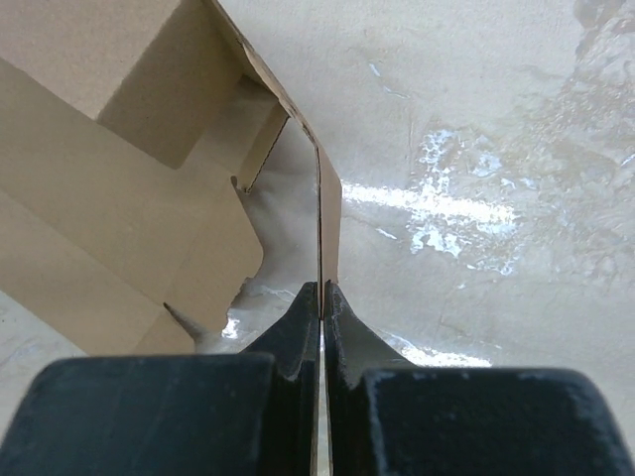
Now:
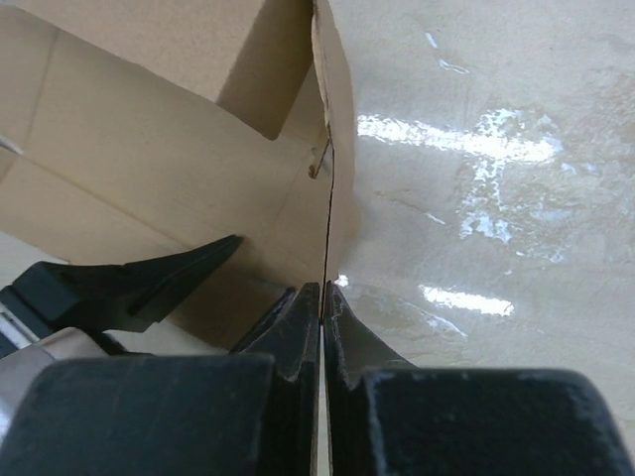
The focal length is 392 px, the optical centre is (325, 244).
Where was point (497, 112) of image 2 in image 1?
[438, 132]
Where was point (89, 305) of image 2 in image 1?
moved
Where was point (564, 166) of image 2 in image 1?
[503, 181]
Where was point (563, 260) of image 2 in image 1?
[512, 272]
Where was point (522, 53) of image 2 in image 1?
[456, 80]
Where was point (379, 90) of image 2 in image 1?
[328, 114]
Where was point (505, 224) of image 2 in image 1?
[454, 238]
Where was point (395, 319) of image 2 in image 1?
hidden
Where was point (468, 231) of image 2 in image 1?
[419, 245]
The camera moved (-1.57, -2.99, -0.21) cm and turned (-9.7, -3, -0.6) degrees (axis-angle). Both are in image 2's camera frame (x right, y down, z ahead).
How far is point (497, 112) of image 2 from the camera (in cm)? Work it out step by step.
In image 1: (438, 132)
Lens distortion: small
Corrected for the turn = (438, 132) rotated by (9.7, 3, 0.6) degrees = (471, 54)
Shift in y = 54 − 112 = -58 px
Pixels from centre = 54 − 244 = -190 px
Depth = (focal length × move down − pixels from centre × move ahead) / shift = (392 × (-2.99) − (-190) × (-0.21)) / (-58) = (-1172.08 − 39.9) / (-58) = -1211.98 / (-58) = 20.9 cm
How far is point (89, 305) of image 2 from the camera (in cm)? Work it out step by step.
In image 1: it moved, so can't triangulate
Estimated depth ≈ 14.4 cm
